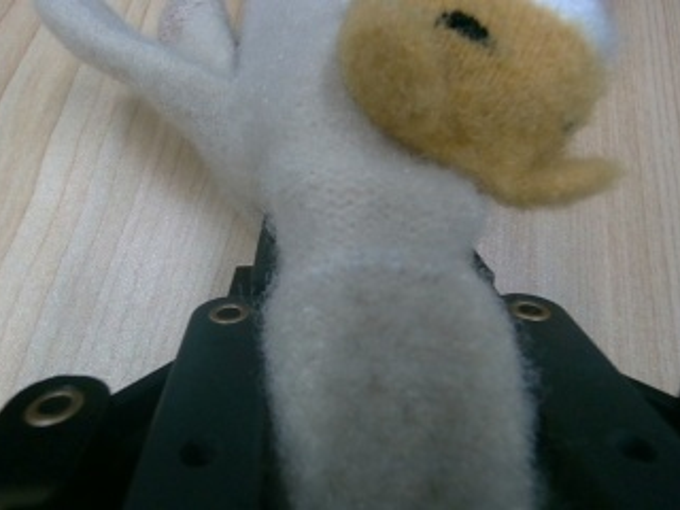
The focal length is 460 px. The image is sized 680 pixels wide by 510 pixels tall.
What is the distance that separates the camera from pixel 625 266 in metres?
0.115

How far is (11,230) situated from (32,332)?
29 millimetres

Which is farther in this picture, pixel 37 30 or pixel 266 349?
pixel 37 30

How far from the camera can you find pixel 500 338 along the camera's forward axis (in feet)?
0.225

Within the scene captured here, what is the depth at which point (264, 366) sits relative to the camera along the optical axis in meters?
0.069

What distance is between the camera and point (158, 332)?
0.106 m

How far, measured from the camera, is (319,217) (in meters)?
0.070

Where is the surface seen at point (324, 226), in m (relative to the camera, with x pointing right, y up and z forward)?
(-0.002, 0.004, 0.070)

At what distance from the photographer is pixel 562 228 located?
0.389 ft

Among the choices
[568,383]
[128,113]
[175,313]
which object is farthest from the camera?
[128,113]

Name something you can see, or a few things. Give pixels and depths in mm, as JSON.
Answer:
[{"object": "plush toy", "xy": [396, 351], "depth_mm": 64}]

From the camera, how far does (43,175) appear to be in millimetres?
121

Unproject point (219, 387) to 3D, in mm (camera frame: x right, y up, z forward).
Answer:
(-17, -18, 63)

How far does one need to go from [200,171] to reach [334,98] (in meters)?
0.061

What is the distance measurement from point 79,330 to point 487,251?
0.100 meters

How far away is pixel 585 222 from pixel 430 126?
7.1cm

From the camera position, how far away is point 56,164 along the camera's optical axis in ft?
0.401

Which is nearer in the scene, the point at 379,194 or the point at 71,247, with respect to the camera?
the point at 379,194
